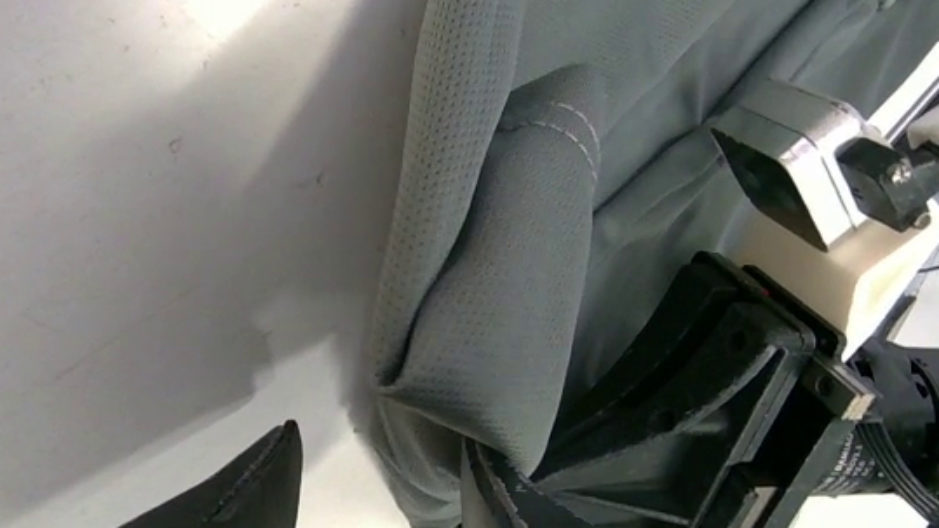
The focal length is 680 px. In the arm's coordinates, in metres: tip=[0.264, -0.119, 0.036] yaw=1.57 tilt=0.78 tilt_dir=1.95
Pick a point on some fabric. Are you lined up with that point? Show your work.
Fabric: pixel (567, 182)
Where the gripper would land if it went straight down: (296, 381)
Offset right in the picture ≈ 0.058 m
Offset up in the picture ≈ 0.045 m
Picture right, in the arm's axes = (cos(yaw), sin(yaw)) = (cos(1.57), sin(1.57)) = (0.001, 1.000)
Picture up, in the arm's axes = (-sin(yaw), cos(yaw)) = (-1.000, 0.001)
Move = offset right × picture right + offset up × picture up = 0.058 × (0.001, 1.000) + 0.045 × (-1.000, 0.001) = (-0.045, 0.058) m
Goal = tip + move = (0.264, -0.119) + (-0.045, 0.058) = (0.219, -0.061) m
Length of the move = √((-0.045)² + 0.058²) = 0.073 m
Lined up (within 0.02 m)? 0.073 ≥ 0.02, so no
